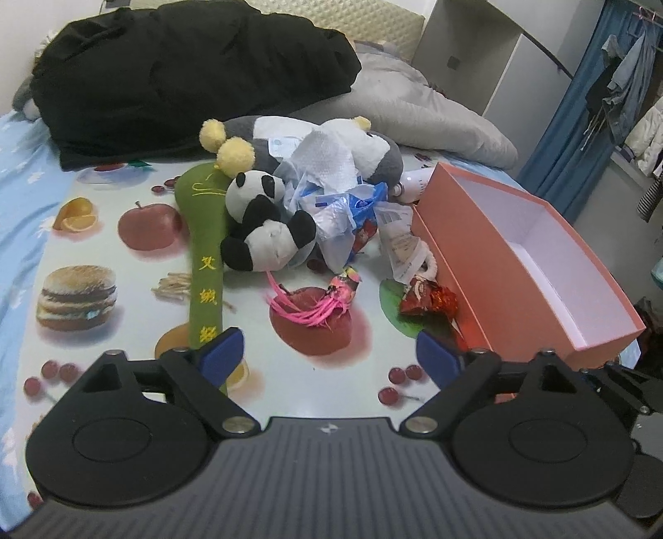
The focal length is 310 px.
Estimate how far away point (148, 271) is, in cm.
28.5
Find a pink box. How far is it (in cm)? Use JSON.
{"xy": [530, 285], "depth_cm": 26.3}
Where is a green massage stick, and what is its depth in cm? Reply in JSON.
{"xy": [201, 188], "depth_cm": 33.1}
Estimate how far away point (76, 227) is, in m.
0.286
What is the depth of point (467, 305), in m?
0.349
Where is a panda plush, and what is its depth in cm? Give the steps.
Location: (259, 244)
Opposite edges: (264, 271), (275, 176)
Size in pixels = √((275 - 264)² + (271 - 176)²) = 96 px
Physical size ≈ 9.9 cm
Depth = focal length · physical size / size in pixels = 310 · 9.9 / 96 = 32.0 cm
